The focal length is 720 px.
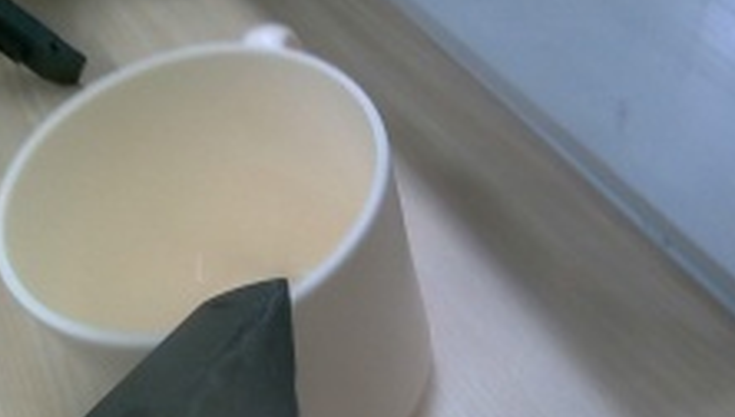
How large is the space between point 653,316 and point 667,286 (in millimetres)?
13

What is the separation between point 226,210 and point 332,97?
5.7cm

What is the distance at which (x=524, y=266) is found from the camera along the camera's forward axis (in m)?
0.236

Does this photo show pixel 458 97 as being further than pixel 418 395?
Yes

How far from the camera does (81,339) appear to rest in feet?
0.412

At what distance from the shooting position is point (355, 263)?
14.1 centimetres

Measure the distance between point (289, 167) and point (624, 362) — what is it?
0.114m

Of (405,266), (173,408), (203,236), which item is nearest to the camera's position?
(173,408)

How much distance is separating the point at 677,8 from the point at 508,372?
0.571 ft

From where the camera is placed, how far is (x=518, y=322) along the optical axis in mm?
223

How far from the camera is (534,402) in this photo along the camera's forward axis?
0.205m

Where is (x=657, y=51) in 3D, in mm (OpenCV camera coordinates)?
(112, -61, 272)

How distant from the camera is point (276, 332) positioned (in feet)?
0.300

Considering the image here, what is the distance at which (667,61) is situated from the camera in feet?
0.879

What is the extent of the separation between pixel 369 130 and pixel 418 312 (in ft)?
0.190

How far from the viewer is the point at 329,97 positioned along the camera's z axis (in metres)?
0.177

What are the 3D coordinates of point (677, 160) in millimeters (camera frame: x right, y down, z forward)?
(106, -17, 236)

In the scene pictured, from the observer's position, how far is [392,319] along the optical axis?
0.551ft

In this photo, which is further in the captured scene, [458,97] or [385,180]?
[458,97]

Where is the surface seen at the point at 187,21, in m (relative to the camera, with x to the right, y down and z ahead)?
(-0.079, -0.083, 0.350)

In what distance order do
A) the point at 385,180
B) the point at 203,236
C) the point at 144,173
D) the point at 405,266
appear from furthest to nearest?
the point at 203,236 > the point at 144,173 > the point at 405,266 > the point at 385,180

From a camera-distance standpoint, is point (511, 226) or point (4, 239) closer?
point (4, 239)

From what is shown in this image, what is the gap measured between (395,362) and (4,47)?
0.726ft
